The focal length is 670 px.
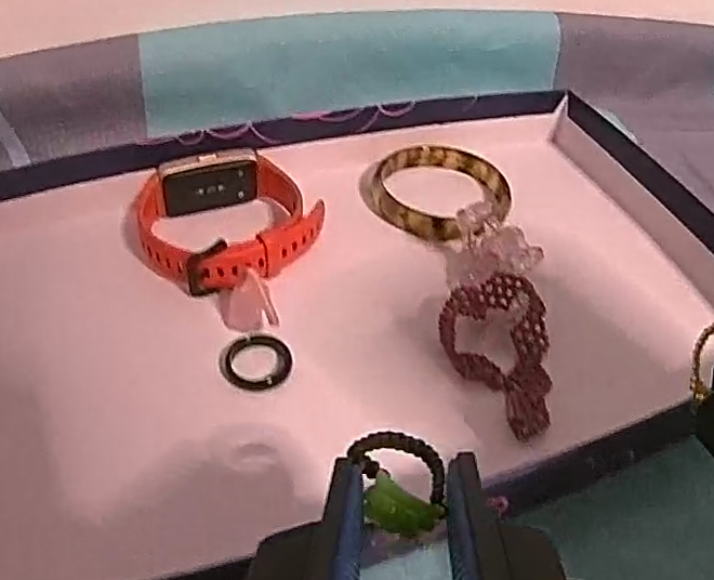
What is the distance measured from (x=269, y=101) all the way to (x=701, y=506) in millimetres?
287

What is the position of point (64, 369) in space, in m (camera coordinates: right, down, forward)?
(-0.099, 0.026, 0.208)

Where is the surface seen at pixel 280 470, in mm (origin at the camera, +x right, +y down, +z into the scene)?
(-23, 53, 190)

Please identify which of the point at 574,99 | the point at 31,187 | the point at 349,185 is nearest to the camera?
the point at 31,187

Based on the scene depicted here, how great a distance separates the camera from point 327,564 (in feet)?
0.30

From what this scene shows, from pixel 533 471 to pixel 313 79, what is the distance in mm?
259

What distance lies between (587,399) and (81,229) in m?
0.21

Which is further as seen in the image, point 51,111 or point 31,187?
point 51,111

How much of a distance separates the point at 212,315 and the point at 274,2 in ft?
0.65

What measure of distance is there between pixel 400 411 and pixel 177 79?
0.22 m

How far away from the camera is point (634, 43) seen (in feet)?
1.35

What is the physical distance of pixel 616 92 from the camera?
426 mm

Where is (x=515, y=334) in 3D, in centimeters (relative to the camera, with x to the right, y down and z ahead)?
(5.6, 1.6, 22.9)

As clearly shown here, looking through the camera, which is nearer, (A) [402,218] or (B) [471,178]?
(A) [402,218]

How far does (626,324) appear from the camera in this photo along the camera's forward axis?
246 mm

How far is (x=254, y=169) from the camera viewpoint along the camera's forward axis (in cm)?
27.3

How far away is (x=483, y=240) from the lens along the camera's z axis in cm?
24.9

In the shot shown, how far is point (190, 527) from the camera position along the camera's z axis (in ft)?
0.57

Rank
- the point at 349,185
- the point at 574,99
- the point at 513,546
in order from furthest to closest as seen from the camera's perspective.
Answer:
1. the point at 574,99
2. the point at 349,185
3. the point at 513,546

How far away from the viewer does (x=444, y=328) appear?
225mm

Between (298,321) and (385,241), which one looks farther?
(385,241)

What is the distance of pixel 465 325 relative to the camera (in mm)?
236

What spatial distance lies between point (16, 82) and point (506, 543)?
318mm
